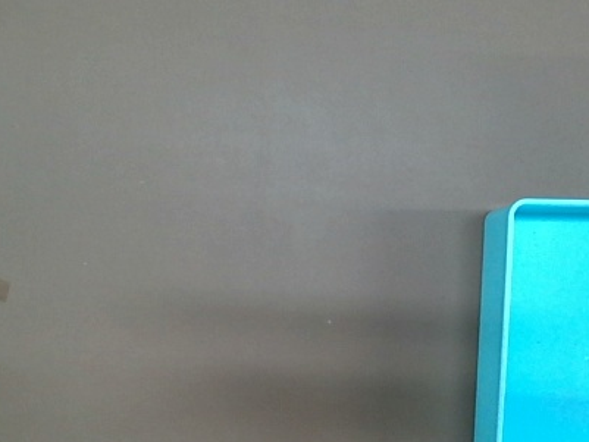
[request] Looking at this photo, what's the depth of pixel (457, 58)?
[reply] 569 millimetres
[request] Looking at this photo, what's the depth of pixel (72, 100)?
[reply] 586 millimetres
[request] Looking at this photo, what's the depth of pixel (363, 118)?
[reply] 574 millimetres
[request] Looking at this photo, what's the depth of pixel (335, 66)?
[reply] 574 millimetres
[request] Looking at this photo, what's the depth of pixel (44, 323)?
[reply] 592 millimetres
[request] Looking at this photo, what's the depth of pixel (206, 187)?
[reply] 582 millimetres
